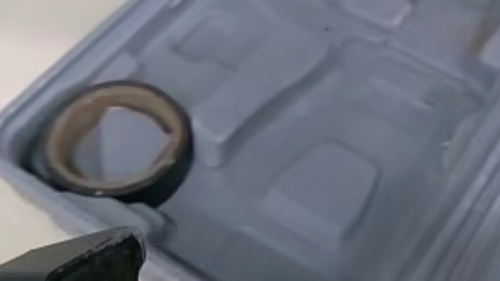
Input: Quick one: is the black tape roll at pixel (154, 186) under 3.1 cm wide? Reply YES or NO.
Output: NO.
